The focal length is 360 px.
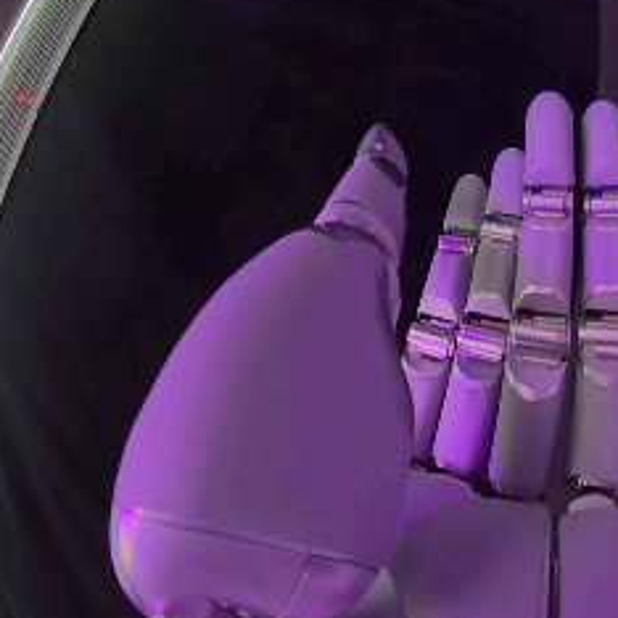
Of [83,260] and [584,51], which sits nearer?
[584,51]

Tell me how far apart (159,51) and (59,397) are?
71.3cm

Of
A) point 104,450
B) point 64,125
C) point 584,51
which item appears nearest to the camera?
point 584,51

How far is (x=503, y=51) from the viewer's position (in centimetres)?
53.7

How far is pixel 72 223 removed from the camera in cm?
78.3

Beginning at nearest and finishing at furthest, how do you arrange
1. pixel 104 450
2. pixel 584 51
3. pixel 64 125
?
pixel 584 51 → pixel 104 450 → pixel 64 125

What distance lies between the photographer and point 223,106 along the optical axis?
69.6cm

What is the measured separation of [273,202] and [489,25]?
0.513 m

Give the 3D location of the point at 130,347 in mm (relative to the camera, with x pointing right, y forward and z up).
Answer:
(-361, 683, -67)

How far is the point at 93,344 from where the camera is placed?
2.333ft

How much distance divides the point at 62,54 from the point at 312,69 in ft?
2.998

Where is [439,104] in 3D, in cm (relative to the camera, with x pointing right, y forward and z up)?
(23.2, 57.0, 29.6)

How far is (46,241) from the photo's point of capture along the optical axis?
80.7 centimetres

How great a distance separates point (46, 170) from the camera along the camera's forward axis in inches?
33.64

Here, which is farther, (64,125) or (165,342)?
(64,125)

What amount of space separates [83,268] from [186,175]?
314 millimetres

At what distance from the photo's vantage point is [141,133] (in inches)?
29.74

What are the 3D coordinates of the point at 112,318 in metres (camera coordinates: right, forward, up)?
(-0.418, 0.706, -0.023)

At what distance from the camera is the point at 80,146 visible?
0.818 meters

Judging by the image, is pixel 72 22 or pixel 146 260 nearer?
pixel 146 260

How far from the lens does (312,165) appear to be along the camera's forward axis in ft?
2.048

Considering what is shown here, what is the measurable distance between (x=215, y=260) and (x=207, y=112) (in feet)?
0.884

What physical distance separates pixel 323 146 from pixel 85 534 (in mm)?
827
